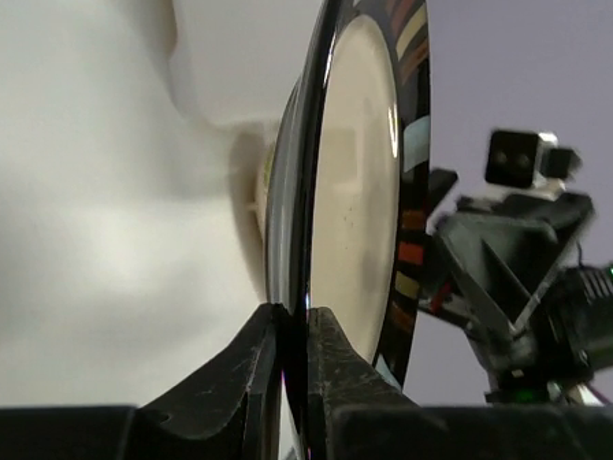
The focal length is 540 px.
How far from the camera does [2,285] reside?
0.25 meters

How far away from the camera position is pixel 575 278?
1.187 ft

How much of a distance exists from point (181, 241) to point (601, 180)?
63.2cm

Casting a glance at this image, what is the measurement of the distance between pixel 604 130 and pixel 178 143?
62.6 cm

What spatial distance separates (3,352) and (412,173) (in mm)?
226

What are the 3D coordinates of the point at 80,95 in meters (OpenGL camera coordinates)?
(-0.138, 0.082, -0.332)

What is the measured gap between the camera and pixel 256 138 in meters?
0.66

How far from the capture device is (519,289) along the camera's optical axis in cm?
29.1

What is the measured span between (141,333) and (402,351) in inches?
7.25

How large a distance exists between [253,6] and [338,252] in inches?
10.15

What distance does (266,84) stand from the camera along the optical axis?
0.43m

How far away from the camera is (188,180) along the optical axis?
1.522 feet

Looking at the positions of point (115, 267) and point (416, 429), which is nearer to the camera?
point (416, 429)

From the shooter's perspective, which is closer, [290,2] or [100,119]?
[100,119]

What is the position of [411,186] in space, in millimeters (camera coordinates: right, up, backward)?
(59, 24, -303)

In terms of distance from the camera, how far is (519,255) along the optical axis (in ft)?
0.98

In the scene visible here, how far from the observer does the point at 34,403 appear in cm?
26.2

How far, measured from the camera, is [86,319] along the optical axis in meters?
0.31

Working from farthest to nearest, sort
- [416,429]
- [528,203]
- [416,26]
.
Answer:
[528,203] > [416,26] > [416,429]

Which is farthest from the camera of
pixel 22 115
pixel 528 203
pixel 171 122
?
pixel 171 122

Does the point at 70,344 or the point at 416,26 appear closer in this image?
the point at 416,26

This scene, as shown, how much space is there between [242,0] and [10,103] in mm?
209

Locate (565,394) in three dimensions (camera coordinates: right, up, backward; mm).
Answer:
(193, -122, -386)
